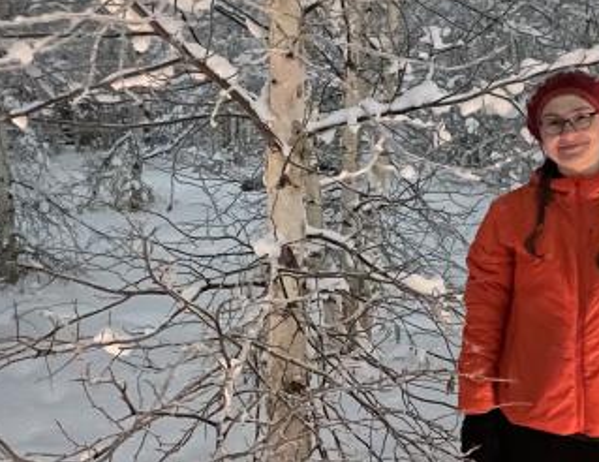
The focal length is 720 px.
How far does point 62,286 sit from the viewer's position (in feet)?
6.59

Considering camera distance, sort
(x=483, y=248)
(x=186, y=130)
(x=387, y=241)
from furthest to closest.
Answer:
(x=387, y=241)
(x=186, y=130)
(x=483, y=248)

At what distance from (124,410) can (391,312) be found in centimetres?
141

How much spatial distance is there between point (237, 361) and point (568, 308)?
0.78m

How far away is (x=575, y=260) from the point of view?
5.58 ft

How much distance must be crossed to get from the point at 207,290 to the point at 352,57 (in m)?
1.27

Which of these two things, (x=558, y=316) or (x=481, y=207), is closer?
(x=558, y=316)

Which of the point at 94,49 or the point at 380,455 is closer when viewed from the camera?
the point at 94,49

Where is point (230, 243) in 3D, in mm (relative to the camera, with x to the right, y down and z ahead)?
(-272, 49, 2833)

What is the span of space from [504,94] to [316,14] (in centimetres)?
70

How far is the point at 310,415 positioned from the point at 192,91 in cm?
146

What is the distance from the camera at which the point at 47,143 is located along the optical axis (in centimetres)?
258

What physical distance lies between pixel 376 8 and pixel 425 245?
1134 mm

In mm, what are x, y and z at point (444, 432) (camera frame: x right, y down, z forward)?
(367, 514, 1839)

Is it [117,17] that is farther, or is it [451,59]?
[451,59]

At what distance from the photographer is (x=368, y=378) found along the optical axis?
2007mm

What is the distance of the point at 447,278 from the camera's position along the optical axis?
3293 millimetres

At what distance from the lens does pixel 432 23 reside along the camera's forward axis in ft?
11.4

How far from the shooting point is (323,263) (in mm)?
2822

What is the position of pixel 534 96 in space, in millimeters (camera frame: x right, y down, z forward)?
(550, -314, 1707)

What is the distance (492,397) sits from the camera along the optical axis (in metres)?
1.81

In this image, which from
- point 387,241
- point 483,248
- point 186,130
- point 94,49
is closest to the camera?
point 94,49

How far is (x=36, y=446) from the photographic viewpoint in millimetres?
2323
